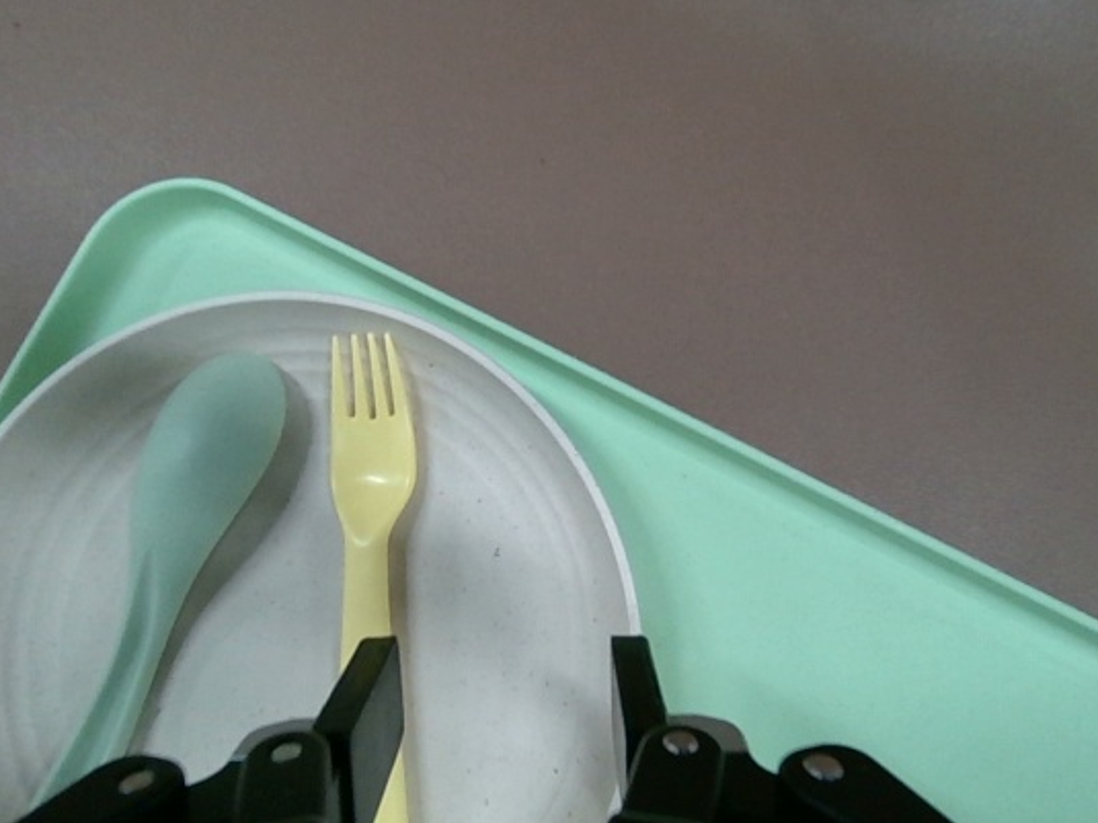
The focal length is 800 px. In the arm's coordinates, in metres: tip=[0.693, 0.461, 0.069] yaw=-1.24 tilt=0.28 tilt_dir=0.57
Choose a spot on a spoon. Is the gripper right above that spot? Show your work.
Spoon: at (212, 448)
Spot straight below the gripper: (526, 645)
Error right in the picture ~ -0.079 m
Error up in the picture ~ 0.051 m
Picture right, in the arm's axes = (cos(yaw), sin(yaw)) = (cos(-1.24), sin(-1.24)) = (0.325, -0.946)
Picture up, in the arm's axes = (-sin(yaw), cos(yaw)) = (0.946, 0.325)
Move = error right * picture right + error up * picture up = -0.079 * (0.325, -0.946) + 0.051 * (0.946, 0.325) = (0.023, 0.091) m
Target = tip + move = (0.693, 0.461) + (0.023, 0.091) = (0.716, 0.552) m
Distance to move = sqrt(0.023**2 + 0.091**2) = 0.094 m
Lined up (within 0.02 m)? 0.094 >= 0.02, so no
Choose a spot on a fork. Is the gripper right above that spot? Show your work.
Fork: at (372, 448)
Spot straight below the gripper: (526, 645)
Error right in the picture ~ -0.039 m
Error up in the picture ~ 0.052 m
Picture right, in the arm's axes = (cos(yaw), sin(yaw)) = (cos(-1.24), sin(-1.24)) = (0.325, -0.946)
Picture up, in the arm's axes = (-sin(yaw), cos(yaw)) = (0.946, 0.325)
Move = error right * picture right + error up * picture up = -0.039 * (0.325, -0.946) + 0.052 * (0.946, 0.325) = (0.037, 0.054) m
Target = tip + move = (0.693, 0.461) + (0.037, 0.054) = (0.730, 0.515) m
Distance to move = sqrt(0.037**2 + 0.054**2) = 0.065 m
Lined up (within 0.02 m)? 0.065 >= 0.02, so no
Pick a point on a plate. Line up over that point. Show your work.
Plate: at (514, 588)
Spot straight below the gripper: (526, 645)
Error right in the picture ~ -0.003 m
Error up in the picture ~ 0.015 m
Picture right, in the arm's axes = (cos(yaw), sin(yaw)) = (cos(-1.24), sin(-1.24)) = (0.325, -0.946)
Picture up, in the arm's axes = (-sin(yaw), cos(yaw)) = (0.946, 0.325)
Move = error right * picture right + error up * picture up = -0.003 * (0.325, -0.946) + 0.015 * (0.946, 0.325) = (0.013, 0.008) m
Target = tip + move = (0.693, 0.461) + (0.013, 0.008) = (0.706, 0.469) m
Distance to move = sqrt(0.013**2 + 0.008**2) = 0.015 m
Lined up before the move (within 0.02 m)? 0.015 < 0.02, so yes
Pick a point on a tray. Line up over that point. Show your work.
Tray: at (809, 622)
Spot straight below the gripper: (526, 645)
Error right in the picture ~ 0.077 m
Error up in the picture ~ 0.002 m
Picture right, in the arm's axes = (cos(yaw), sin(yaw)) = (cos(-1.24), sin(-1.24)) = (0.325, -0.946)
Picture up, in the arm's axes = (-sin(yaw), cos(yaw)) = (0.946, 0.325)
Move = error right * picture right + error up * picture up = 0.077 * (0.325, -0.946) + 0.002 * (0.946, 0.325) = (0.027, -0.072) m
Target = tip + move = (0.693, 0.461) + (0.027, -0.072) = (0.720, 0.389) m
Distance to move = sqrt(0.027**2 + (-0.072)**2) = 0.077 m
Lined up before the move (within 0.02 m)? 0.077 >= 0.02, so no
